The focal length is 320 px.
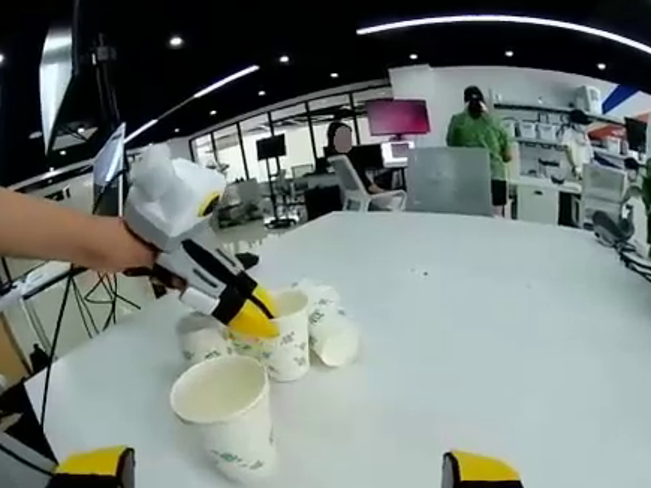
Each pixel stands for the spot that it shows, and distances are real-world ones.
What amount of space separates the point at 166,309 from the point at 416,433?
0.53 meters

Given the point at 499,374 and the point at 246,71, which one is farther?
the point at 246,71

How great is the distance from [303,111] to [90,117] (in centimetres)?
371.7

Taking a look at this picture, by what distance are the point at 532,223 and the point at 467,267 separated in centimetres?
54.7

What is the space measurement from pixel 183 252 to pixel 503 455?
335 mm

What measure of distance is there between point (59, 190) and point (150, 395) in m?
6.23

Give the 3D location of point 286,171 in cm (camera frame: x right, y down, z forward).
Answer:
(-68.2, -134.8, 567.4)

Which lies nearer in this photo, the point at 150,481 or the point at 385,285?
the point at 150,481

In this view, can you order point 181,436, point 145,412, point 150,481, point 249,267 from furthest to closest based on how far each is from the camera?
point 249,267, point 145,412, point 181,436, point 150,481

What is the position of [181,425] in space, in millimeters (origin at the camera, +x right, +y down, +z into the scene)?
(-148, 186, 262)

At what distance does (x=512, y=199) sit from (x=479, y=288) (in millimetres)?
2340

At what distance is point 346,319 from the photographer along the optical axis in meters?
0.35

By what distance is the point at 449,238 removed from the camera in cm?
80.1

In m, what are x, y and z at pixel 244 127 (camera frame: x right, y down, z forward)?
(-1.487, -2.318, 5.737)

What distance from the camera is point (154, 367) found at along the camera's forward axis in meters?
0.37

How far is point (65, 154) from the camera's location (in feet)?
13.50

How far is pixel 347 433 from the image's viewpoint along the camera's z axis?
0.25 m

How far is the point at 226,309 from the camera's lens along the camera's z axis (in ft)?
0.86

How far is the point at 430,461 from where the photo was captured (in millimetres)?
202

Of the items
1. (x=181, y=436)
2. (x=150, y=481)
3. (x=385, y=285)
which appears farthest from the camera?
(x=385, y=285)

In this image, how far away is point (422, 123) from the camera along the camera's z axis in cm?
280.1

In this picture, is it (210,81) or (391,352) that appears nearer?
(391,352)

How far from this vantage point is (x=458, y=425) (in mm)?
234
